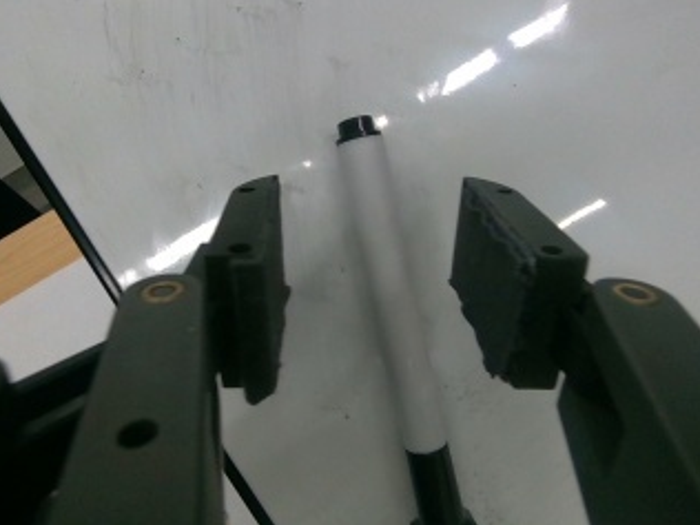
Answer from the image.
(1) depth from camera for the spot at pixel [694, 136]
A rough figure will do. Use a full sentence.
Solution: The estimated depth of the spot at pixel [694, 136] from the camera is 119 mm.
(2) Please tell me the depth of the spot at pixel [246, 60] as seen from the camera. A rough figure will do. Use a full sentence.
Solution: Measured from the camera, the spot at pixel [246, 60] is 110 mm away.
(3) Where along the depth axis is the spot at pixel [384, 18], counting from the camera? A rough figure will do. Use a full sentence.
Solution: The distance from the camera to the spot at pixel [384, 18] comes out to 112 mm.
(4) What is the depth value of the spot at pixel [3, 87]? A rough figure will do. Use a full sentence.
Solution: In camera coordinates, the spot at pixel [3, 87] has a depth of 106 mm.
(5) Would you say the spot at pixel [295, 227] lies more than 200 mm from where the camera is? Write 1 for yes and 0 for no.
Solution: 0
(6) How far into the scene is the spot at pixel [519, 49], counting from the camera? A rough figure will do. Use a full sentence.
Solution: The photo places the spot at pixel [519, 49] at a depth of 115 mm.
